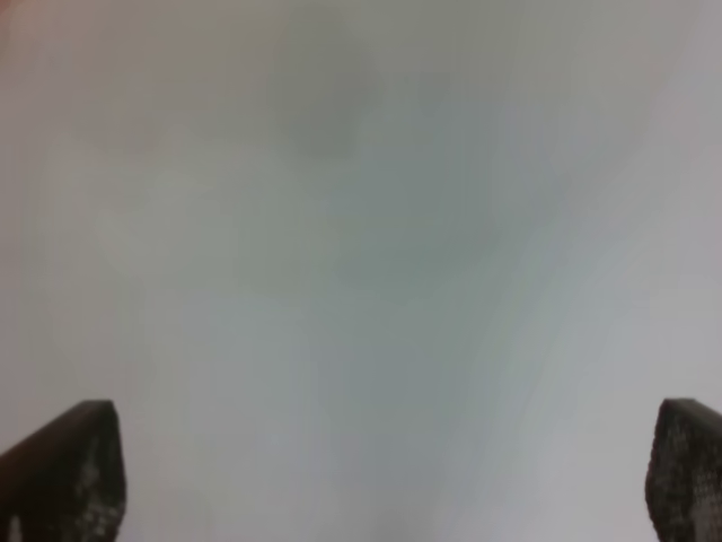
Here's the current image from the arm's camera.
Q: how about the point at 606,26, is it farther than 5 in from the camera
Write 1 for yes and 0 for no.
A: 1
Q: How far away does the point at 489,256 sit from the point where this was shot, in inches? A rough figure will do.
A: 12 in
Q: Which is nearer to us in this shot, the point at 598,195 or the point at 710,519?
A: the point at 710,519
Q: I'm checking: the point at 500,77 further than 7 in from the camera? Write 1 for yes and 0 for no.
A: 1
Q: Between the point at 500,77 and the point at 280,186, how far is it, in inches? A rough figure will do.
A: 4 in
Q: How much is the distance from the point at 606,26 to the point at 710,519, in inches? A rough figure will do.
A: 9 in
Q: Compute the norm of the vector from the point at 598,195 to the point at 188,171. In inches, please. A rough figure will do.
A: 7 in
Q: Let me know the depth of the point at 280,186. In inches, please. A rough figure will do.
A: 12 in
